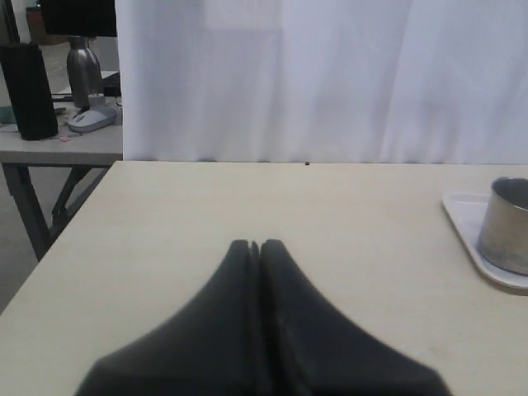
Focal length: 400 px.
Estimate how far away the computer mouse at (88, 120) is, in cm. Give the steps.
Physical size: about 10.8 cm
Opposite edges: (68, 127), (116, 111)
Size in pixels = sqrt((116 - 68)^2 + (127 - 111)^2) = 51 px
Depth = focal length * physical size / size in pixels = 400 * 10.8 / 51 = 84.7 cm
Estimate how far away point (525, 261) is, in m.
0.434
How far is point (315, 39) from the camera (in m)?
0.587
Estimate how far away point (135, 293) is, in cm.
40.9
